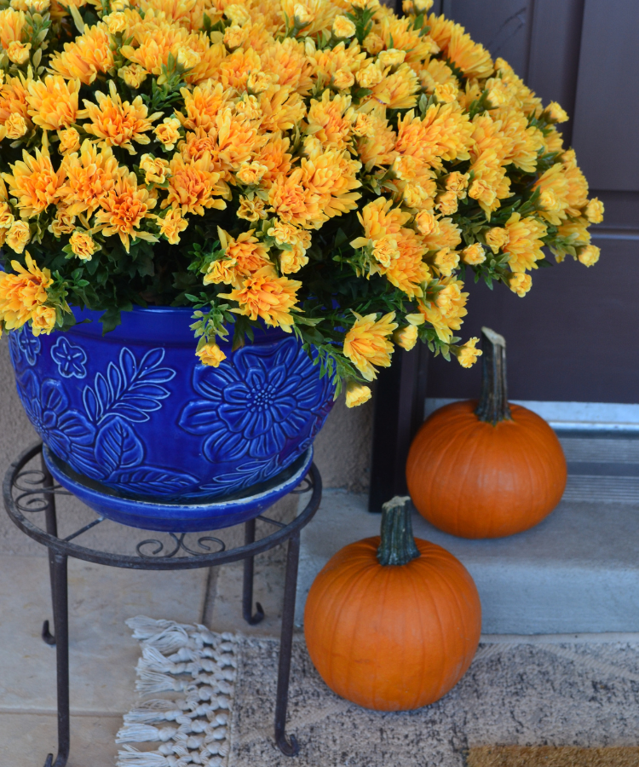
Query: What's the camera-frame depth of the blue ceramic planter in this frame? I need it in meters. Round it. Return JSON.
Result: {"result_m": 1.1}
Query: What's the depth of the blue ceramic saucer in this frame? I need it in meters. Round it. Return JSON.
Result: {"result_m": 1.2}
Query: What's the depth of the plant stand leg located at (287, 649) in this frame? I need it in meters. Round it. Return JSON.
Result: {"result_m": 1.3}
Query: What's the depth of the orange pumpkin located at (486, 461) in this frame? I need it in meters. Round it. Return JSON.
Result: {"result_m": 1.5}
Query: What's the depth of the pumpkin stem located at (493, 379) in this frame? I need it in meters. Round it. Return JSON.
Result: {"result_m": 1.5}
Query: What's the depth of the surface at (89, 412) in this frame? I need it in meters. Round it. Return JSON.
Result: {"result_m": 1.1}
